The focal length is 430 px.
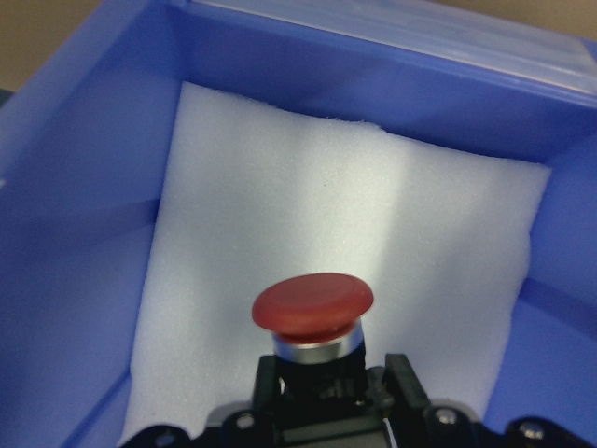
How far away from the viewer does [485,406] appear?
0.212 m

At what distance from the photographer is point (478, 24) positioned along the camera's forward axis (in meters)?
0.169

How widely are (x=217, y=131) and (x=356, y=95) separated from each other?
0.062m

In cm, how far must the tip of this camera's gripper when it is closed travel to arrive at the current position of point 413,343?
6.4

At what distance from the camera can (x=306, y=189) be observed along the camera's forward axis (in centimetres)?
19.7

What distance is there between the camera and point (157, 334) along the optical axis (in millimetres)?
204

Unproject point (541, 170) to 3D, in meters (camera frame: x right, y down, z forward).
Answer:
(0.111, -0.025, 0.199)

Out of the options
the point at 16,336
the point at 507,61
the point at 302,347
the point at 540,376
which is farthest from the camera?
the point at 540,376

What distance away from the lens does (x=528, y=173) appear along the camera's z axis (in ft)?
0.653

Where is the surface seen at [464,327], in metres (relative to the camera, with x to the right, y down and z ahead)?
(0.078, 0.049, 0.208)

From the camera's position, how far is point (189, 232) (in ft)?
0.651

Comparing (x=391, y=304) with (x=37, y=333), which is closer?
(x=37, y=333)

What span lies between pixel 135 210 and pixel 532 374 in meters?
0.181

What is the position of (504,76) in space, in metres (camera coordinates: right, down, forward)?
(0.075, -0.054, 0.159)

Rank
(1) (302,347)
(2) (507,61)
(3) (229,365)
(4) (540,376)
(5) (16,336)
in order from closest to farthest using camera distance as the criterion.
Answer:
(5) (16,336) → (1) (302,347) → (2) (507,61) → (4) (540,376) → (3) (229,365)

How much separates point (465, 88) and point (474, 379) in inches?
5.39

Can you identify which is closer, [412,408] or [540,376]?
[412,408]

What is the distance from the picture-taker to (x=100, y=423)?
18.0 cm

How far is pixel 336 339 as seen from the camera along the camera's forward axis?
0.138 metres

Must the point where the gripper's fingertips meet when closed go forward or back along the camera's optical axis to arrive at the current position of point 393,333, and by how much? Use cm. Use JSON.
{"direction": "forward", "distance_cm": 4.7}

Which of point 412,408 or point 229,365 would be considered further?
point 229,365

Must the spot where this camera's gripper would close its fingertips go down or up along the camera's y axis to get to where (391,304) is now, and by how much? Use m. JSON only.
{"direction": "up", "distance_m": 0.019}

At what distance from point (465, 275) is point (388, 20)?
0.118 meters

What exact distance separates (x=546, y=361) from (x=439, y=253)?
0.062m

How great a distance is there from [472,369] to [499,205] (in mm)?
80

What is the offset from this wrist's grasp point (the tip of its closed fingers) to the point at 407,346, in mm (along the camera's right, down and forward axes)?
(39, 1, 48)

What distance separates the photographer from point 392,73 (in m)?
0.165
